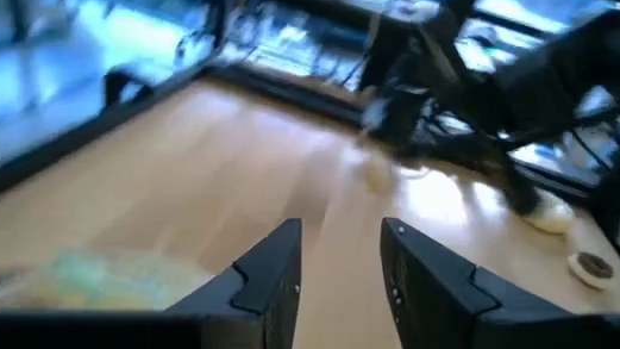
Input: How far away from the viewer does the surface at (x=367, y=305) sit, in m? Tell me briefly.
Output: The surface at (x=367, y=305) has a depth from the camera of 0.358 metres.
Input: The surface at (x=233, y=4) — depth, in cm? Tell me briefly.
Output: The surface at (x=233, y=4) appears at a camera distance of 202.3 centimetres.
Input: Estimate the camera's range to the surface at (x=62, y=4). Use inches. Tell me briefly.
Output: The estimated depth of the surface at (x=62, y=4) from the camera is 120.3 inches.
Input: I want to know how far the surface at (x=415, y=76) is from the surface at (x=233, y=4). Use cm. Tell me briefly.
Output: From the surface at (x=415, y=76) to the surface at (x=233, y=4) it is 170.5 centimetres.
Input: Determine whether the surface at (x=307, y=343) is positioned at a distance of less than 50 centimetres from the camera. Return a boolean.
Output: true
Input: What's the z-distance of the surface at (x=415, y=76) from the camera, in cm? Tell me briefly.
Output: From the viewpoint of this photo, the surface at (x=415, y=76) is 60.2 centimetres away.
